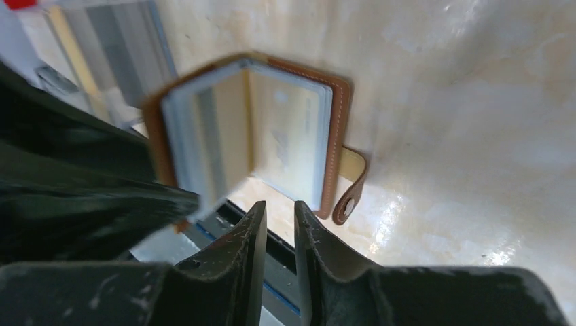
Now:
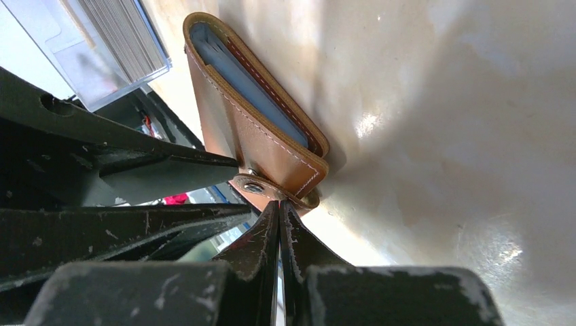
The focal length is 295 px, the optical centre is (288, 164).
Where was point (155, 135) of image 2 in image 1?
hidden
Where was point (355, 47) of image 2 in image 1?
[346, 53]
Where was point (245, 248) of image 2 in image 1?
on the gripper
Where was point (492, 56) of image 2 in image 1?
[406, 46]
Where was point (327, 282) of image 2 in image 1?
on the gripper
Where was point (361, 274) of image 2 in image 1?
on the gripper
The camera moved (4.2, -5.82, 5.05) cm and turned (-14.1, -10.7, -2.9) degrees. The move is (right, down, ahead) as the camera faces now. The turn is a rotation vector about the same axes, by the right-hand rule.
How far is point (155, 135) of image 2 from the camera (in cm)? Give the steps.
Match in image 1: hidden, so can't triangulate
Depth by eye ≈ 45.5 cm
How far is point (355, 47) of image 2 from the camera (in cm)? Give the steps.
Match in image 1: (346, 53)
Lens distortion: small
Corrected for the turn = (346, 53) rotated by (14.1, 10.7, 2.9) degrees = (429, -46)
Parallax in y = -46 - 47 = -93 px
Pixels from centre = -46 - 164 = -210 px
Depth = (focal length · move down - pixels from centre · move ahead) / parallax = (295 · (-5.82) - (-210) · 5.05) / (-93) = (-1716.9 - (-1060.5)) / (-93) = -656.4 / (-93) = 7.1 cm
